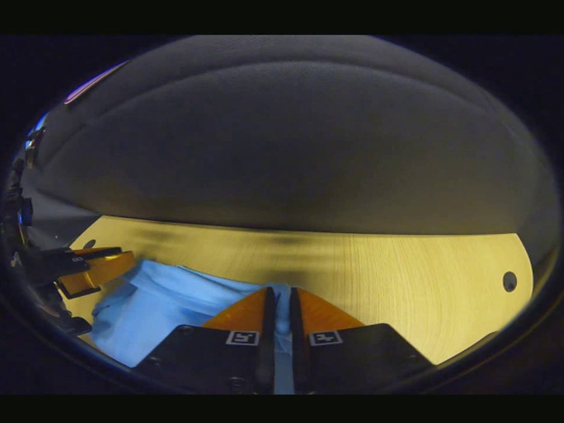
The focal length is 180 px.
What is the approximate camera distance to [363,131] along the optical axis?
0.12 metres

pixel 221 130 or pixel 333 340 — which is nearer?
pixel 333 340

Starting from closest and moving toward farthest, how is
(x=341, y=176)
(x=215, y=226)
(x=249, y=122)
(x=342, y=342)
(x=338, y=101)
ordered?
1. (x=342, y=342)
2. (x=338, y=101)
3. (x=249, y=122)
4. (x=341, y=176)
5. (x=215, y=226)

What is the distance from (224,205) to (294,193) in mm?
112

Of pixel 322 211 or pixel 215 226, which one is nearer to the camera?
pixel 322 211

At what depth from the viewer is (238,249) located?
0.900 feet

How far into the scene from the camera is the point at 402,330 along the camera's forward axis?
11.7 centimetres

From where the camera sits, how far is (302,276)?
8.66 inches

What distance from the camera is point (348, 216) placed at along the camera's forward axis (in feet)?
0.78

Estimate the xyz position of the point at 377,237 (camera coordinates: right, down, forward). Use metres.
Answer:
(0.162, 0.046, 0.266)

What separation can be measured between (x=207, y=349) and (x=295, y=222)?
24.0 centimetres

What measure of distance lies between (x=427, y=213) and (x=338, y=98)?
22.2 centimetres

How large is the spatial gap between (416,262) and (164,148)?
1.274ft

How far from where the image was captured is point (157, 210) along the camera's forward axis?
305 millimetres

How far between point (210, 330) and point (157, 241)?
0.34 metres

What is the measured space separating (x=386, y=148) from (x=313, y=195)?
4.29 inches

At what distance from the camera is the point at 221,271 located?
0.778ft

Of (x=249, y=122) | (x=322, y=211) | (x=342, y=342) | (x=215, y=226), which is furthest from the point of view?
(x=215, y=226)

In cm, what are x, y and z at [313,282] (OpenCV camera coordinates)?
(4.1, 10.2, 20.9)

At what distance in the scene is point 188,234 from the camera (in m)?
0.32

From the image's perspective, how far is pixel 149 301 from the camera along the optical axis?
0.500ft

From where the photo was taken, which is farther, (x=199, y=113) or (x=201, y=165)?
(x=201, y=165)

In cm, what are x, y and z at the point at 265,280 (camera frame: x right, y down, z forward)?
(-2.1, 10.3, 22.0)
